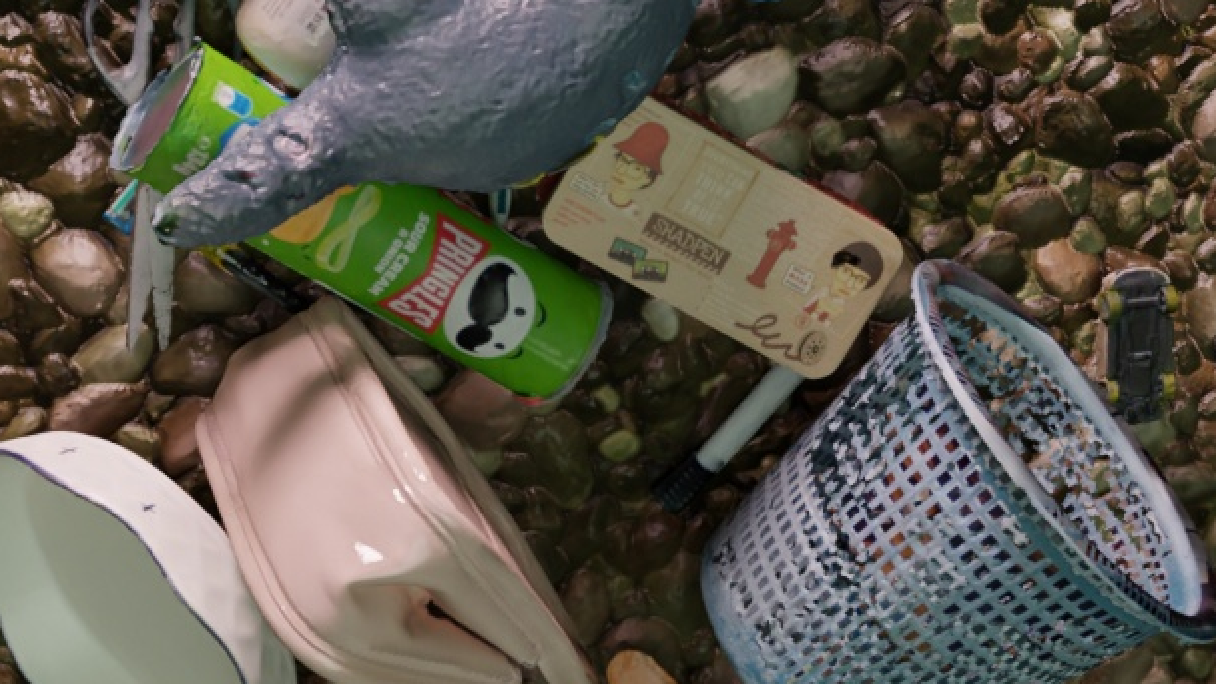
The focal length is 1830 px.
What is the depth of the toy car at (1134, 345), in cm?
101.2
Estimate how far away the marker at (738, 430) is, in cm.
97.4
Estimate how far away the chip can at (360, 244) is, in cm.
85.3
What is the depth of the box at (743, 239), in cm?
91.4
